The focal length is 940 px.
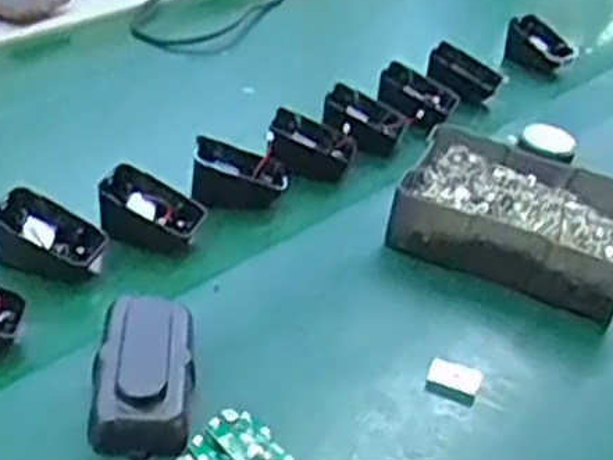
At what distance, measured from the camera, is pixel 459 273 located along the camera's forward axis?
642 mm

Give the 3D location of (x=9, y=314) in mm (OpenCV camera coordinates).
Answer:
(-171, 48, 530)

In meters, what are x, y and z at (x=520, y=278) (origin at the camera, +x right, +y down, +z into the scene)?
(0.141, 0.033, 0.633)

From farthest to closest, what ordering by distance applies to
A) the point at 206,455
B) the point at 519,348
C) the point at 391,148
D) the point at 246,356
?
the point at 391,148 > the point at 519,348 > the point at 246,356 > the point at 206,455

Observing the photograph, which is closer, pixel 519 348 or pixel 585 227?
pixel 519 348

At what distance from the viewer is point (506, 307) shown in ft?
2.053

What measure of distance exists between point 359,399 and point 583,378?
0.154 m

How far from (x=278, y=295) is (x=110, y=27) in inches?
19.42

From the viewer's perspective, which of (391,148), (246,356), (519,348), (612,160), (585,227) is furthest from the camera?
(612,160)

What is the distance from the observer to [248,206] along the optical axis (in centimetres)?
68.6

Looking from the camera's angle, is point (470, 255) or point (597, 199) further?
point (597, 199)

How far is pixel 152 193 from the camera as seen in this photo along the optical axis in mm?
636

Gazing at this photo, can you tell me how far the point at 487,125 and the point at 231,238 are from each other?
0.374 metres

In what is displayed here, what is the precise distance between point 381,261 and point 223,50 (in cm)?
42.4

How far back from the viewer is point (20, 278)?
1.897 ft

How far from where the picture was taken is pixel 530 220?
0.676 meters

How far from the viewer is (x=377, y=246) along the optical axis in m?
0.674

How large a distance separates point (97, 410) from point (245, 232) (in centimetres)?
23.0

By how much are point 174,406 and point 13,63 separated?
1.910ft

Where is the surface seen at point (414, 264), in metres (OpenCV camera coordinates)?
(0.074, 0.024, 0.653)

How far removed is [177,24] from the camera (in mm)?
1028

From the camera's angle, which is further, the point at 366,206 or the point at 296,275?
the point at 366,206

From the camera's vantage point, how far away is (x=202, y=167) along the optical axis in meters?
0.676
